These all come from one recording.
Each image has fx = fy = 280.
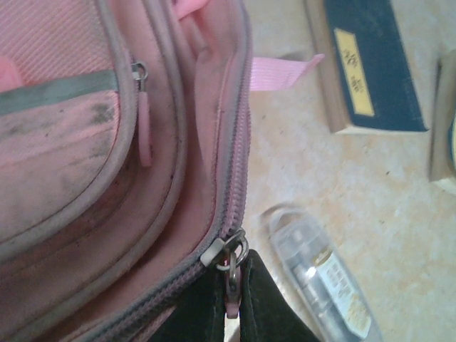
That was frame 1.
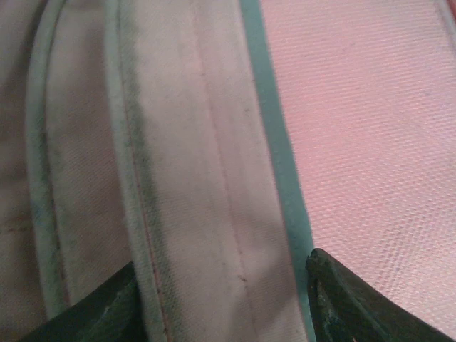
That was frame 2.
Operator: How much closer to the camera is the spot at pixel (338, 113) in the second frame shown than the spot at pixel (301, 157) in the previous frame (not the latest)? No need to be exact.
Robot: 5 inches
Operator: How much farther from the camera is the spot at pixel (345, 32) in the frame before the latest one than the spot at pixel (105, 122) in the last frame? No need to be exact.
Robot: 7 inches
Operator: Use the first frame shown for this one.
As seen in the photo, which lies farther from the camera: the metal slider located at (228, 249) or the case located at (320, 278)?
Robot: the case
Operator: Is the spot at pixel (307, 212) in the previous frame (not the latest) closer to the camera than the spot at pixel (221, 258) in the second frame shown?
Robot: nope
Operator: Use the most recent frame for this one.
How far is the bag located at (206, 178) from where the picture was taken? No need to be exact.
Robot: 4 inches
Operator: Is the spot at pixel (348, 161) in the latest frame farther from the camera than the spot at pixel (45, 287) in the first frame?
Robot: nope
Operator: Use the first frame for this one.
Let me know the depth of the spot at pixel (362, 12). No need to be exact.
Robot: 12 inches
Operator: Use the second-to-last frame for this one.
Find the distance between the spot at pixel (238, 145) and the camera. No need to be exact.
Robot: 5 inches
